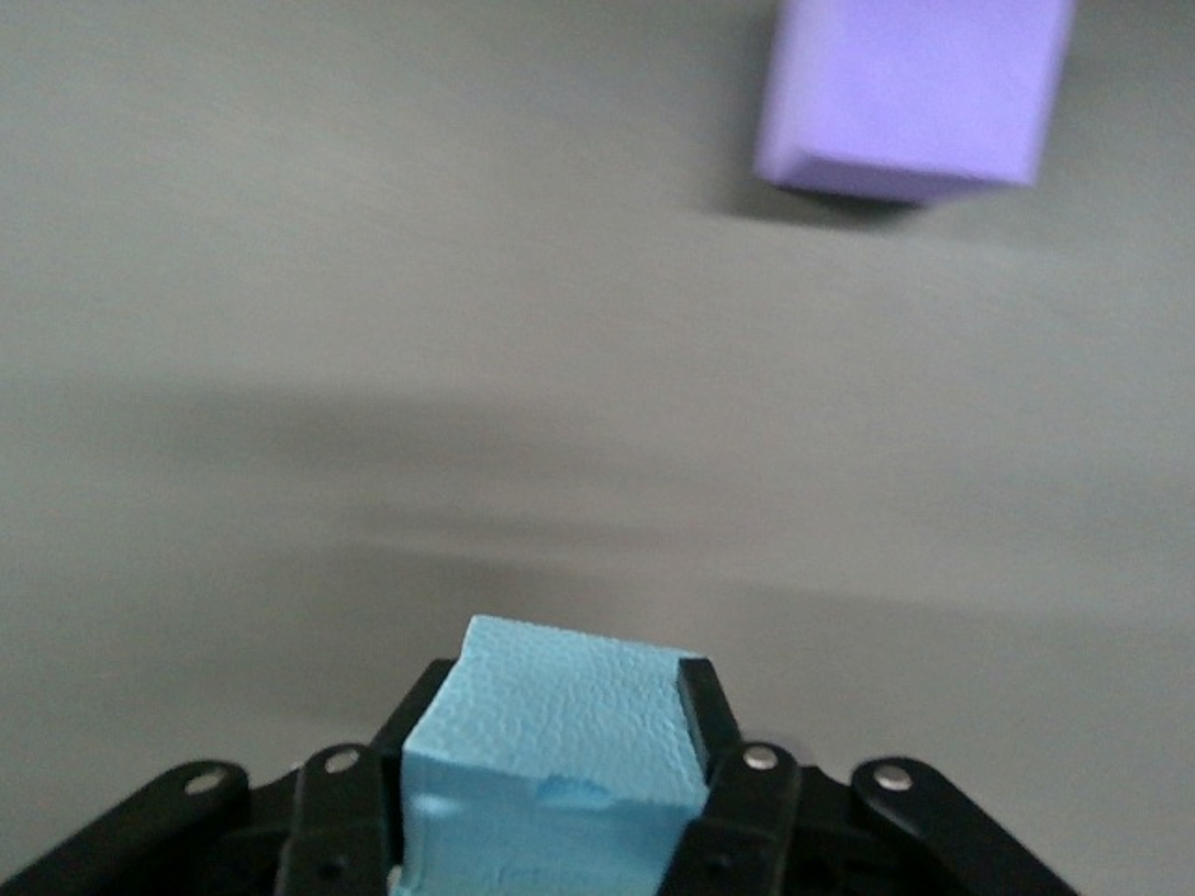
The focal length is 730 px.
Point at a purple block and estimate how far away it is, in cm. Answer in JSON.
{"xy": [906, 101], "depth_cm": 19.9}
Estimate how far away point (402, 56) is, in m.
0.245
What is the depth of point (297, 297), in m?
0.264
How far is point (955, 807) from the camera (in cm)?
10.1
